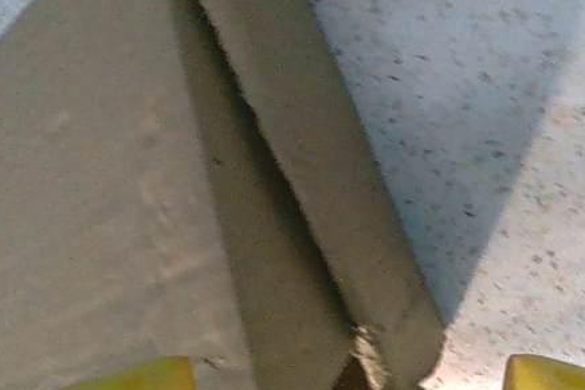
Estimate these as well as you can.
What's the left-right separation from the fingertips to the plain brown corrugated cardboard box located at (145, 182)?
Left: 54mm.
28mm forward along the gripper axis — would that still leave it short of the plain brown corrugated cardboard box? (yes/no)
Yes.
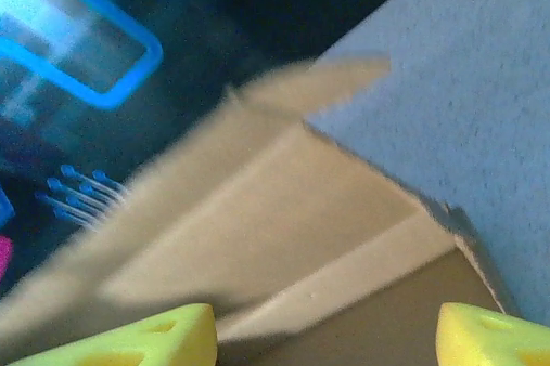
What's the left-right separation from the fingertips to the plain brown corrugated cardboard box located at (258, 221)?
Left: 37mm.
70mm forward along the gripper axis — would that still leave it short of the plain brown corrugated cardboard box? (yes/no)
Yes.
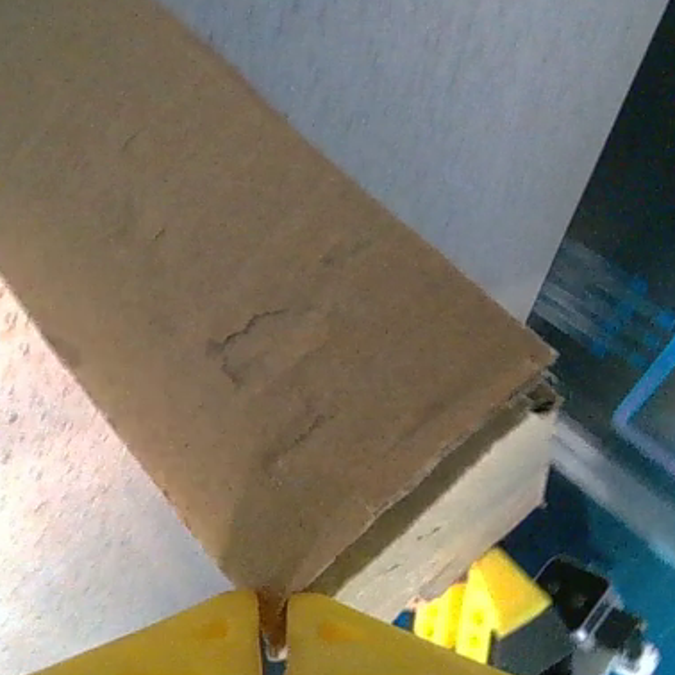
What's the left-right separation from the fingertips to the plain brown corrugated cardboard box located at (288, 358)?
Right: 2mm.
